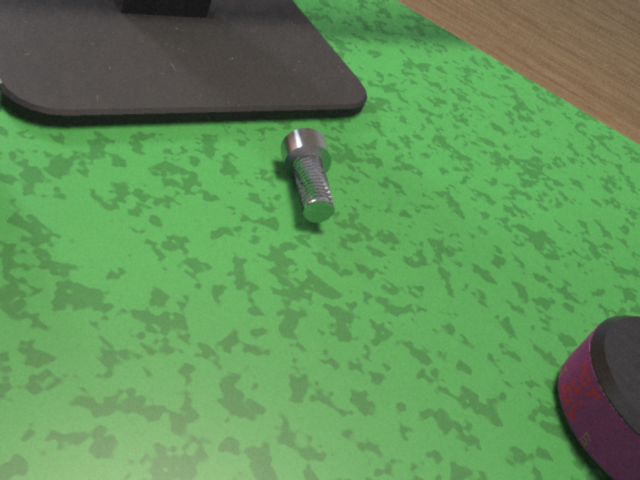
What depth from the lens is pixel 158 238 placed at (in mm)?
323

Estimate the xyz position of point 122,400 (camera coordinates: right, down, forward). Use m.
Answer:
(-0.070, 0.057, 0.261)

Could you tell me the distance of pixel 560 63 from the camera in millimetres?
2873

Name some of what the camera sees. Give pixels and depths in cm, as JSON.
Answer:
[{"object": "bolt", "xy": [309, 171], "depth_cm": 36.7}]

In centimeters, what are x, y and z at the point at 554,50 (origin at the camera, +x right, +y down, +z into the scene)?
(93.8, -75.8, 295.1)

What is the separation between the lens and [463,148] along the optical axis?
0.47 metres

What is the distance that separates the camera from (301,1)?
0.55 meters

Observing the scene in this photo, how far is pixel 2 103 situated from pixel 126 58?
74mm

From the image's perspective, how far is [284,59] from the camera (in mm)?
455

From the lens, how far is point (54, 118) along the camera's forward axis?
347 millimetres

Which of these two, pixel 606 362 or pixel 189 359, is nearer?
pixel 189 359

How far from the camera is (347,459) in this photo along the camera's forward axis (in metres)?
0.28

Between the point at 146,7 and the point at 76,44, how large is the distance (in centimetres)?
6.1

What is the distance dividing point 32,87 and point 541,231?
0.950ft

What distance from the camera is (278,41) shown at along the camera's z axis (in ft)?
1.54

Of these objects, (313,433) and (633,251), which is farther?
(633,251)

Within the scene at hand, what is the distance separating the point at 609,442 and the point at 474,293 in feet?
0.32

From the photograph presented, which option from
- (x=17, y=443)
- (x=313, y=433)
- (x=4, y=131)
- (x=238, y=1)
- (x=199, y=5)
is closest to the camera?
(x=17, y=443)
